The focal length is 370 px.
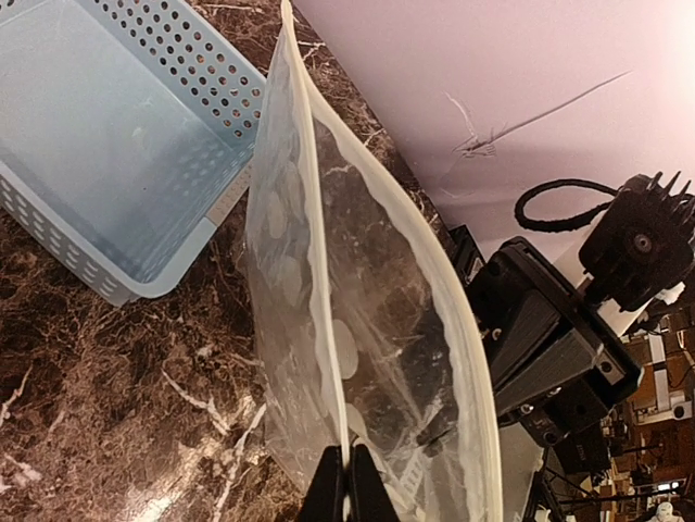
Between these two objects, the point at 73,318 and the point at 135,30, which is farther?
the point at 135,30

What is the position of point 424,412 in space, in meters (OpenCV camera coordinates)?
(0.027, 0.047, 0.109)

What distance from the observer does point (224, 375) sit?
0.275 m

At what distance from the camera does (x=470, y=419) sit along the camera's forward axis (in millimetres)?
93

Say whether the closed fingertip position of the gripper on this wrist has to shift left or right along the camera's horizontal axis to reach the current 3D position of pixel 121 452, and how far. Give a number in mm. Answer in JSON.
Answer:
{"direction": "left", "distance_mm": 149}

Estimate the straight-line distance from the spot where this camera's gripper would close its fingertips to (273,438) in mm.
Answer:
218

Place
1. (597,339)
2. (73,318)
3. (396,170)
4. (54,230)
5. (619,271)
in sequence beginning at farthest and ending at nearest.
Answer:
(396,170) > (73,318) > (54,230) > (597,339) > (619,271)

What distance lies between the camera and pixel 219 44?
0.264 m

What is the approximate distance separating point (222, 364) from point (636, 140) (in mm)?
657

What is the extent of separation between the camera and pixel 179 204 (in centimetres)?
28.8

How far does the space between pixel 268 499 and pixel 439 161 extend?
57.8 centimetres

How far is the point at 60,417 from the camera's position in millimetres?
179

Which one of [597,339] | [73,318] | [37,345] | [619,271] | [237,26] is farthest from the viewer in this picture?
[237,26]

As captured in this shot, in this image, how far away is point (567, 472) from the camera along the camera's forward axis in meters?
2.958

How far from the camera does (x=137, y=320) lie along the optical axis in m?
0.240

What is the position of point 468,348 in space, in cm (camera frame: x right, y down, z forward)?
(3.4, 2.2, 9.2)

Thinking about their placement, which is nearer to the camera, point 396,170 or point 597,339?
point 597,339

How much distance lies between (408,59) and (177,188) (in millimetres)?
464

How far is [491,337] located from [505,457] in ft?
1.770

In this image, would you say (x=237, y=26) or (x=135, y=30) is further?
(x=237, y=26)

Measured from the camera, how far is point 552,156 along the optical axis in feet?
1.741

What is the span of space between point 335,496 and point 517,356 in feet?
0.334

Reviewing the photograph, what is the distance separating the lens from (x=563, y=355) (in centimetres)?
13.4

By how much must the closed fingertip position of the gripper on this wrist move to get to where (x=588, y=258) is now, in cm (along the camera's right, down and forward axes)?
(9.8, -5.6, 3.4)

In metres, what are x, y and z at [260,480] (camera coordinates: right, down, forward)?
(-0.063, 0.176, 0.263)

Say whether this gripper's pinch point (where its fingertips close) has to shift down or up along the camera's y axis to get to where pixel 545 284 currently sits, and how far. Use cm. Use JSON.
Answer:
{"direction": "up", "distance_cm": 4.4}

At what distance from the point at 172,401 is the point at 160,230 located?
0.430 ft
